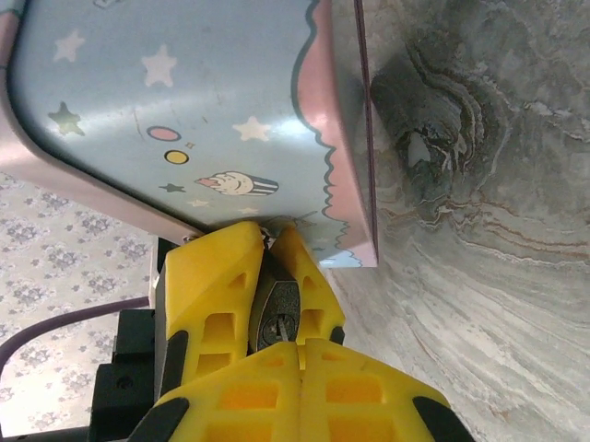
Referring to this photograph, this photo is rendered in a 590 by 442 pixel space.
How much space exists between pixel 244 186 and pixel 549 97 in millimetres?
98

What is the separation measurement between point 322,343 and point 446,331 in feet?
0.407

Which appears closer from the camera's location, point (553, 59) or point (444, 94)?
point (553, 59)

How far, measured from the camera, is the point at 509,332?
14.0cm

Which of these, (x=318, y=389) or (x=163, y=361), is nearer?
(x=318, y=389)

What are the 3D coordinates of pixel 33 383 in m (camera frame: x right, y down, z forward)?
(-0.487, 0.301, 0.661)

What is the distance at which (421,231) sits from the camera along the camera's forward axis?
0.643ft

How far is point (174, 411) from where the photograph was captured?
0.197 ft

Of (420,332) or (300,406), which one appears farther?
(420,332)

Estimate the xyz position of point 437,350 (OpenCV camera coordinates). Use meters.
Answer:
(0.077, 0.070, 0.195)

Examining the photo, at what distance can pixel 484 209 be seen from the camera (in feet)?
0.477

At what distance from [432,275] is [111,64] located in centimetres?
17.3

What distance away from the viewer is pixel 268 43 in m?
0.062

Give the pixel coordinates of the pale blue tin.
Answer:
(175, 100)

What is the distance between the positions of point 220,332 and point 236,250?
2.6cm

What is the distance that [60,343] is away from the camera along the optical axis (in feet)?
2.202

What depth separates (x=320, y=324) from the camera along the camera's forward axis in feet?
0.401

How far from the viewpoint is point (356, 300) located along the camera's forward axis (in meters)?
0.317
